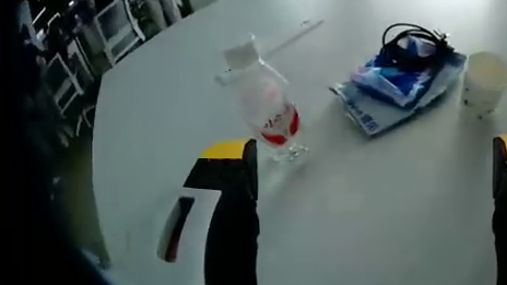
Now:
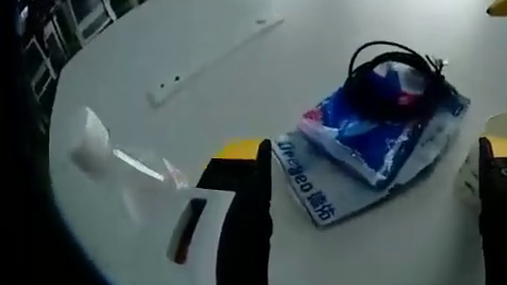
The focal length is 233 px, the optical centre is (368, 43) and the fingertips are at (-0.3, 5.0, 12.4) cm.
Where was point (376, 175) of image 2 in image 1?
[404, 99]
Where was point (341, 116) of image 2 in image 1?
[380, 69]
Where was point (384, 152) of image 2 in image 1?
[409, 87]
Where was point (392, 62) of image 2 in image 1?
[411, 36]
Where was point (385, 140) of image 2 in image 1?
[409, 82]
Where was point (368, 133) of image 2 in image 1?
[398, 78]
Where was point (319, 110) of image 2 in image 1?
[364, 66]
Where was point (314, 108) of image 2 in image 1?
[360, 66]
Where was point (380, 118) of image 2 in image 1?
[405, 69]
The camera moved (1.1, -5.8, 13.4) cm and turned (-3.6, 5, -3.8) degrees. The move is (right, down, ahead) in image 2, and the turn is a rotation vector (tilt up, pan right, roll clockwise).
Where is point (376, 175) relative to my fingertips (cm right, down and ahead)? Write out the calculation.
In image 1: (404, 99)
Lens distortion: too large to triangulate
Estimated depth ≈ 18.3 cm
Right of the camera ≈ 0.7 cm
Down from the camera ≈ 11.8 cm
Offset = (right, down, depth) − fingertips = (0.7, 11.8, 18.3) − (-0.3, 5.0, 12.4) = (1.0, 6.8, 5.9) cm
Would closing now pinch that exact spot? no
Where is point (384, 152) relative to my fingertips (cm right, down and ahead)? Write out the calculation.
In image 1: (409, 87)
Lens distortion: too large to triangulate
Estimated depth ≈ 20.5 cm
Right of the camera ≈ 1.5 cm
Down from the camera ≈ 10.5 cm
Offset = (right, down, depth) − fingertips = (1.5, 10.5, 20.5) − (-0.3, 5.0, 12.4) = (1.8, 5.5, 8.1) cm
Would closing now pinch that exact spot? no
